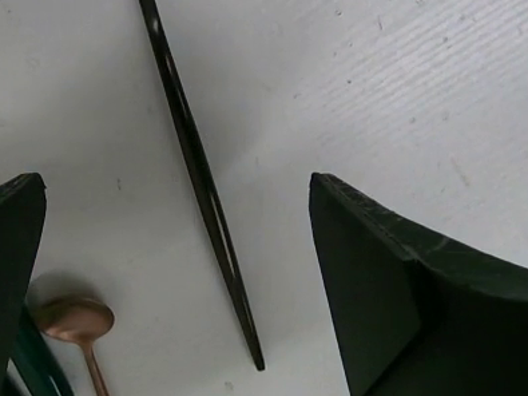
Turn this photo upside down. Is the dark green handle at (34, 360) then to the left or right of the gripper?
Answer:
Right
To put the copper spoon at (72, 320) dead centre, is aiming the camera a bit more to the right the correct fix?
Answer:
No
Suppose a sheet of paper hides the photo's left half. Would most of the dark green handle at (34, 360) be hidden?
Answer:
Yes
